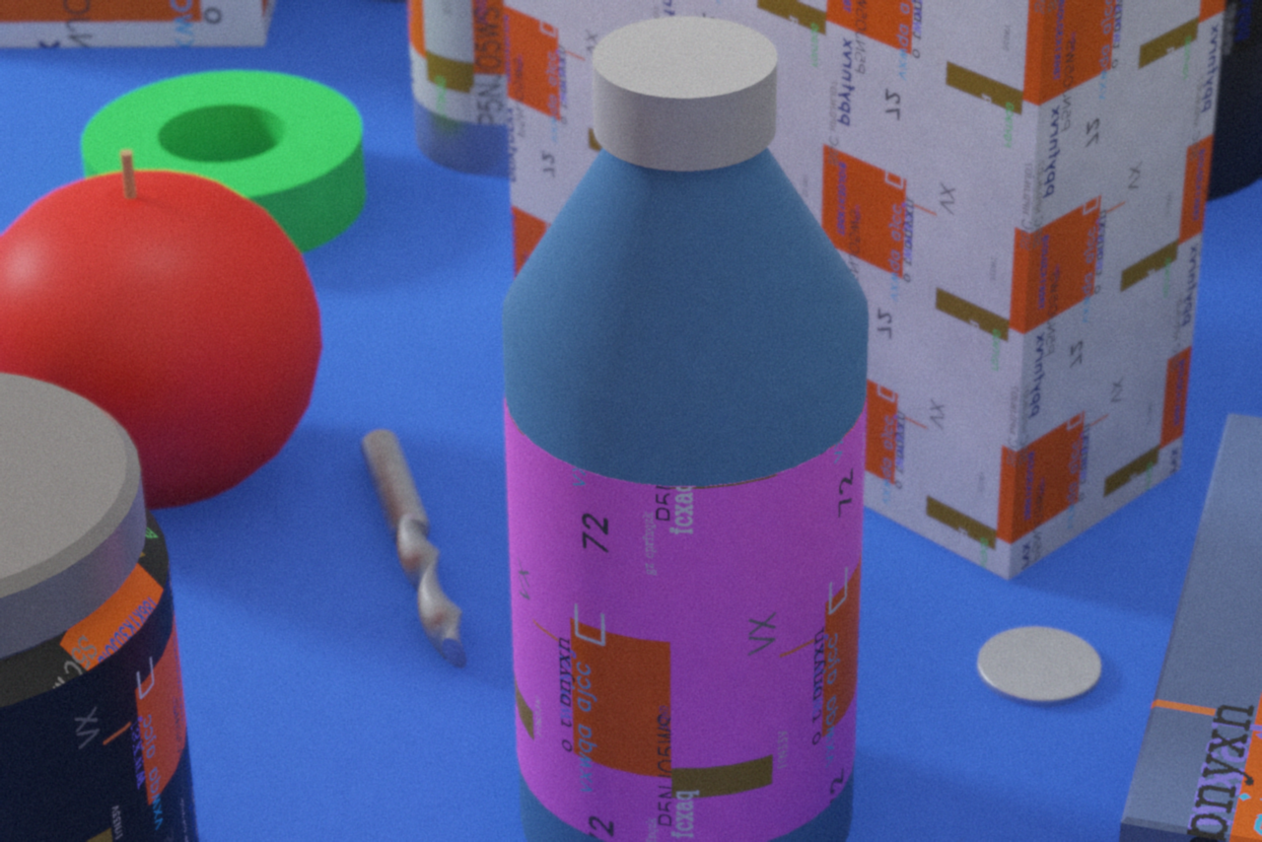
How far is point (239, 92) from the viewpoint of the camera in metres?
0.818

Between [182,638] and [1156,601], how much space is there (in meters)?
0.198

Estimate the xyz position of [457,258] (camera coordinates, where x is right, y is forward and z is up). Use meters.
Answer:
(-0.042, 0.784, 0.039)

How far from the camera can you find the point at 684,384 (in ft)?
1.712

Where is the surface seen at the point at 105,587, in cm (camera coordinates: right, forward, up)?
(-8.4, 51.9, -2.7)

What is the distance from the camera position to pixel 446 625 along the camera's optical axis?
643 mm

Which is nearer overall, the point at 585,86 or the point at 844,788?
the point at 844,788

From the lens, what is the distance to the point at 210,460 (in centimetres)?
66.5

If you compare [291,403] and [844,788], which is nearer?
[844,788]

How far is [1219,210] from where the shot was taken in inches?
31.49

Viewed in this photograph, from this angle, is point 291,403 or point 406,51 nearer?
point 291,403

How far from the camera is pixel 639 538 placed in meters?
0.537

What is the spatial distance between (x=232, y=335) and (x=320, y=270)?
0.408 feet

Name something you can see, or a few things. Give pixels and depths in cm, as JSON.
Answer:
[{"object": "coin", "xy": [1039, 666], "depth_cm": 63.9}]

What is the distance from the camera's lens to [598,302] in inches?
20.69

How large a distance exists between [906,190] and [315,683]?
6.01 inches

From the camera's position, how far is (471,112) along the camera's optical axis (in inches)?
31.89

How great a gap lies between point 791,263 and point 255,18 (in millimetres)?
382
